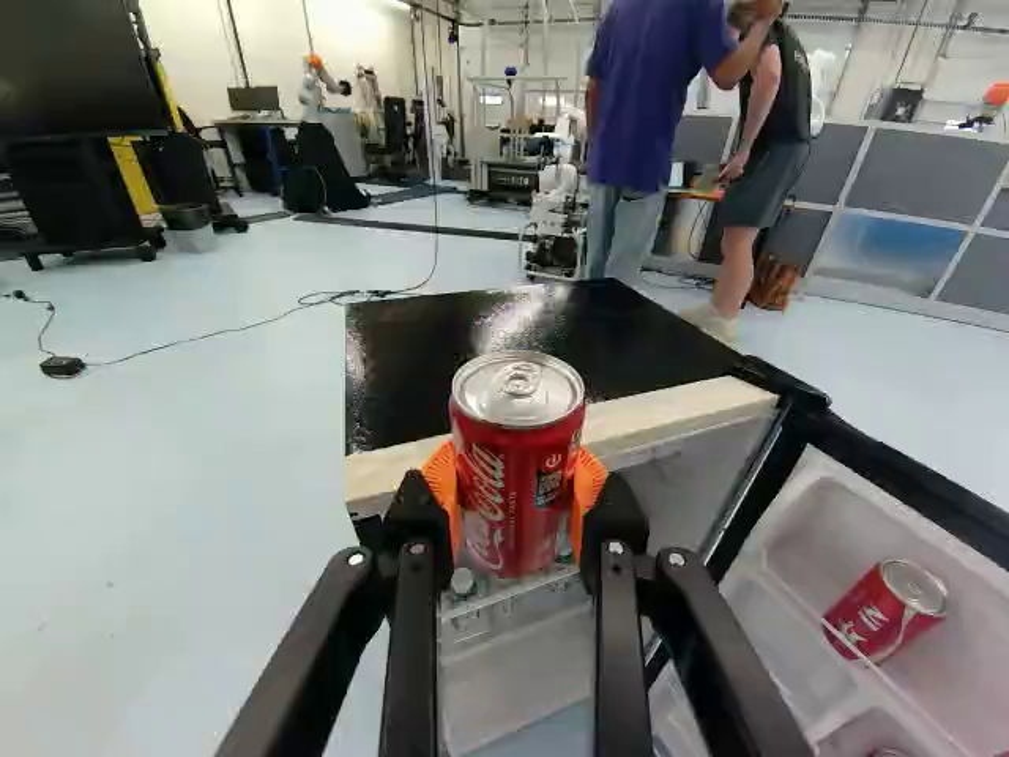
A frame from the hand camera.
I need the length of the red can at (894, 603).
Answer: About 0.091 metres
need distance the fridge at (828, 503) to the red can at (894, 603)
Answer: About 0.096 metres
Work out how far the fridge is from the camera's viewpoint.
Answer: About 0.377 metres
camera to the red can at (894, 603) distance pls
Answer: About 0.305 metres
